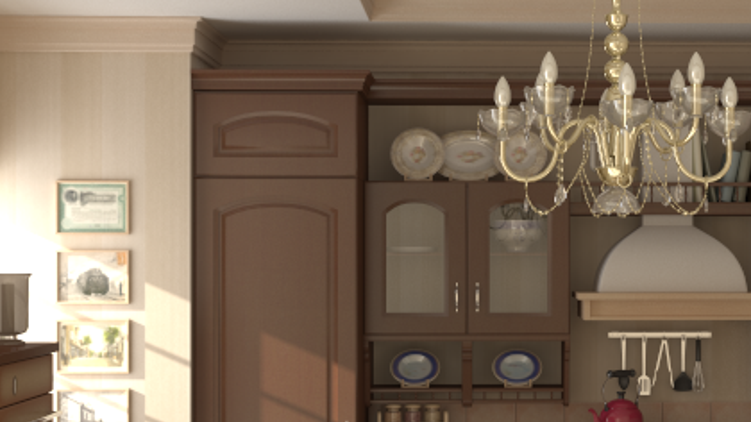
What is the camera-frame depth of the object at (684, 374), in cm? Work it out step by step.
Opposite edges: (691, 338), (682, 392)
Actual size across the view ≈ 22.4 cm
Size in the image = √((691 − 682)² + (392 − 338)²) = 55 px
Focal length ≈ 1590 px
Depth = focal length × actual size ÷ size in the image = 1590 × 22.4 ÷ 55 = 647.6 cm
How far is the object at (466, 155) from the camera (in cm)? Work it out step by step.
Opposite edges: (441, 167), (497, 167)
Actual size across the view ≈ 22.4 cm
Size in the image = 497 − 441 = 56 px
Depth = focal length × actual size ÷ size in the image = 1590 × 22.4 ÷ 56 = 636.0 cm
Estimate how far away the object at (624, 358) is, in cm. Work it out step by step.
Opposite edges: (623, 335), (624, 386)
Actual size across the view ≈ 21.1 cm
Size in the image = √((624 − 623)² + (386 − 335)²) = 51 px
Depth = focal length × actual size ÷ size in the image = 1590 × 21.1 ÷ 51 = 657.8 cm
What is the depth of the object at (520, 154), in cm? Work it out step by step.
Opposite edges: (497, 154), (550, 154)
Actual size across the view ≈ 21.2 cm
Size in the image = 550 − 497 = 53 px
Depth = focal length × actual size ÷ size in the image = 1590 × 21.2 ÷ 53 = 636.0 cm
